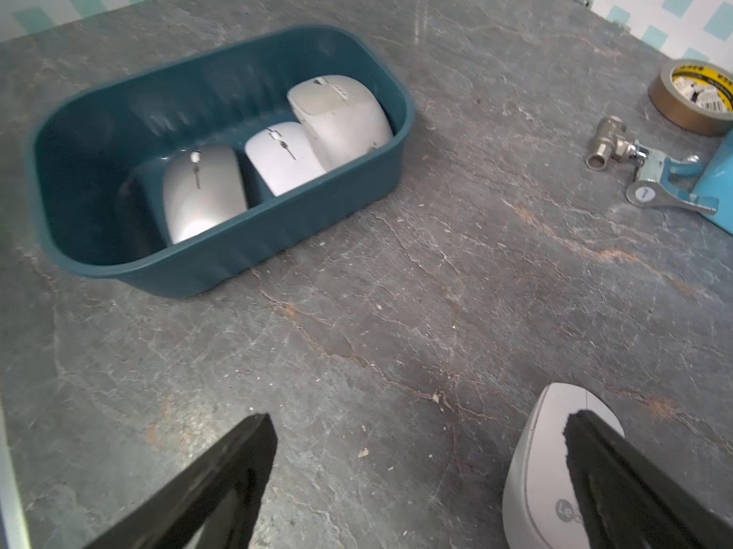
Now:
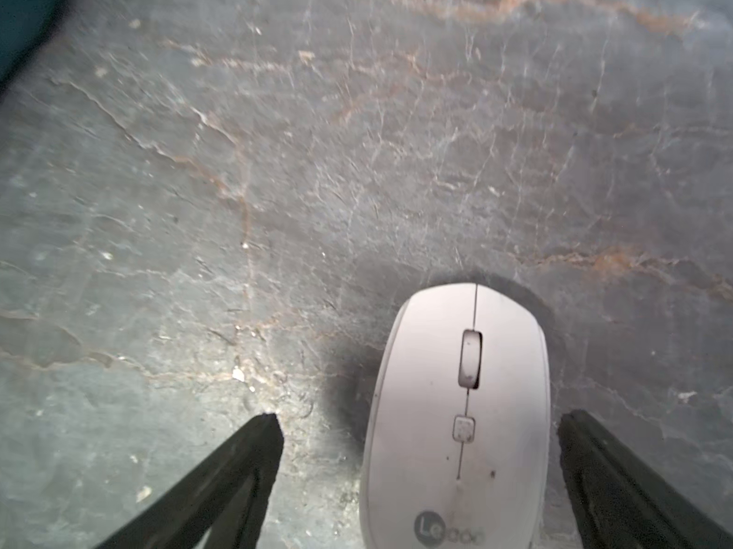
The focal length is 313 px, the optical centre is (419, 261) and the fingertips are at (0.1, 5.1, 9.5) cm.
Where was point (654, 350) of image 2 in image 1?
[685, 471]
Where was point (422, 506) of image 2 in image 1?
[560, 496]
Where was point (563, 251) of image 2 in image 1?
[630, 391]
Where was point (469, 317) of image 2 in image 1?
[585, 404]
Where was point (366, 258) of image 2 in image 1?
[519, 356]
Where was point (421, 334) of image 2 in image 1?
[558, 407]
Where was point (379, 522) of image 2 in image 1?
[532, 499]
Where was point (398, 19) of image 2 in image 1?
[550, 244]
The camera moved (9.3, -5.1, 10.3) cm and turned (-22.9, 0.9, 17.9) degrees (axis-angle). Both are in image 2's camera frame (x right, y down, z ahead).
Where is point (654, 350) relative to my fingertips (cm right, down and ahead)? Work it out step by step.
In image 1: (685, 471)
Lens distortion: small, but non-square pixels can throw off triangulation
Depth by eye ≈ 12.5 cm
Right of the camera ≈ 9.4 cm
Down from the camera ≈ 3.3 cm
Offset = (right, down, depth) − fingertips = (9.4, 3.3, 12.5) − (0.1, 5.1, 9.5) = (9.3, -1.8, 3.0) cm
Between the fingers? no
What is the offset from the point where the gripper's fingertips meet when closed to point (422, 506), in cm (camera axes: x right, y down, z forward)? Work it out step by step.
In image 1: (560, 496)
Lens distortion: small
With the camera's turn undone = (560, 496) rotated by (22.9, -0.9, -17.9) degrees = (570, 298)
Shift in y = 298 − 506 = -208 px
Pixels from centre = 298 − 261 = 37 px
Depth = (focal length × move down − pixels from centre × move ahead) ÷ shift = (313 × (-5.1) − 37 × 10.3) ÷ (-208) = (-1596.3 − 381.1) ÷ (-208) = -1977.4 ÷ (-208) = 9.5 cm
Right of the camera ≈ 0.1 cm
Down from the camera ≈ 7.0 cm
Offset = (right, down, depth) − fingertips = (0.1, 7.0, 9.5) − (0.1, 5.1, 9.5) = (0.0, 1.9, 0.0) cm
Between the fingers? maybe
